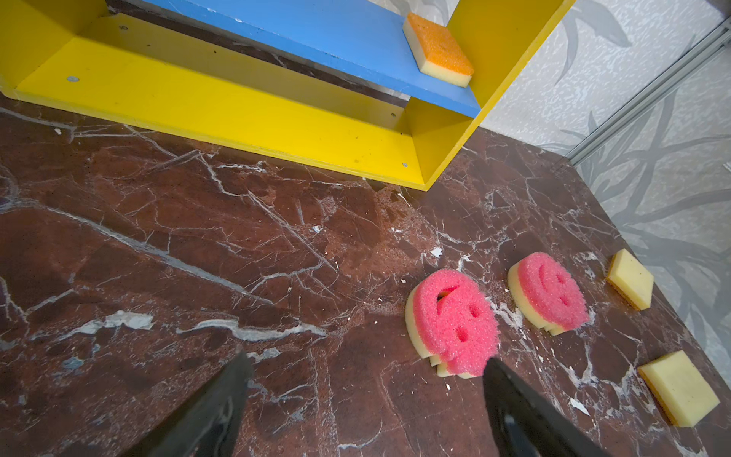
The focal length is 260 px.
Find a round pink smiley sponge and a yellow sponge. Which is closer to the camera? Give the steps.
Round pink smiley sponge: pixel (450, 316), depth: about 27.3 cm
Yellow sponge: pixel (442, 62), depth: about 30.4 cm
Depths: 27.3 < 30.4
Answer: round pink smiley sponge
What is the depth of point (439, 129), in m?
0.40
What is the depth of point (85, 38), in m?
0.33
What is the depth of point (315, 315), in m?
0.26
